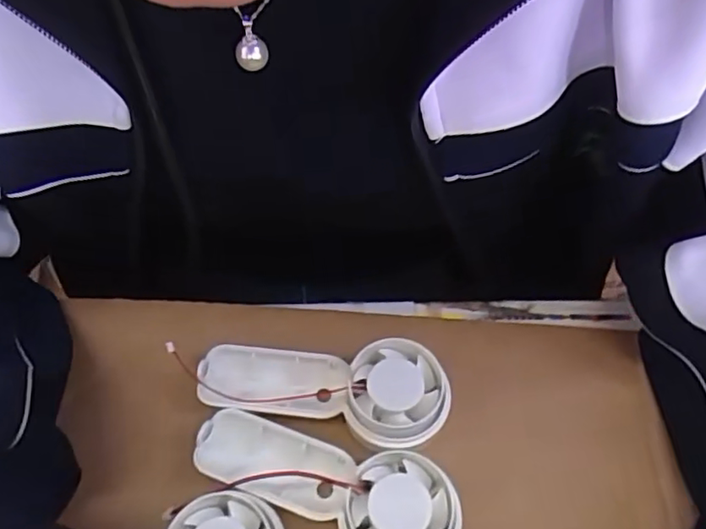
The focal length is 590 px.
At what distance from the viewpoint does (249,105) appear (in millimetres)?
234

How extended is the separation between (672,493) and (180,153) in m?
0.251

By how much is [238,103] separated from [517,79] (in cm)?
10.6

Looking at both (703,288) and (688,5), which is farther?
(703,288)

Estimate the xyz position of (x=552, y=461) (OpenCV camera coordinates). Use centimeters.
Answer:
(8.8, 8.7, 26.4)

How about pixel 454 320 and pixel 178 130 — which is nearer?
pixel 178 130

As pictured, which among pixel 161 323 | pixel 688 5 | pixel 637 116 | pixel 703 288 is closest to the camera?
pixel 688 5

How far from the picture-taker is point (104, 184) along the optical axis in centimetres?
25.8

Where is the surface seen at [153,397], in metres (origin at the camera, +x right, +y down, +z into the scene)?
(-0.096, 0.064, 0.281)

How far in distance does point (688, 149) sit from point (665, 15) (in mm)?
59

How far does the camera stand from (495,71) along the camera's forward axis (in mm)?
210

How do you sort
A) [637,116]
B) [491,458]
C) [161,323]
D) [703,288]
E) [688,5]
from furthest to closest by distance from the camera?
[161,323] → [491,458] → [703,288] → [637,116] → [688,5]

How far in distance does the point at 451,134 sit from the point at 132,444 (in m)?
0.195

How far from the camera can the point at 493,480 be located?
26.2cm

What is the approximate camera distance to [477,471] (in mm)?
265

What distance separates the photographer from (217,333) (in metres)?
0.306

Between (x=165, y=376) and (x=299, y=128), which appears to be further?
(x=165, y=376)

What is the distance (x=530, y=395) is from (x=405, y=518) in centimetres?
9.4

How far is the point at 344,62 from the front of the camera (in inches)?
8.62

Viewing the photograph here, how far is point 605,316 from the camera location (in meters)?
0.305

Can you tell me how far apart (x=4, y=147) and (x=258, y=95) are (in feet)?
0.381

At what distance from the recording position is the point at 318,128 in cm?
24.0

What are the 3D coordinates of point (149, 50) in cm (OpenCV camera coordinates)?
(-7.4, -7.8, 21.4)
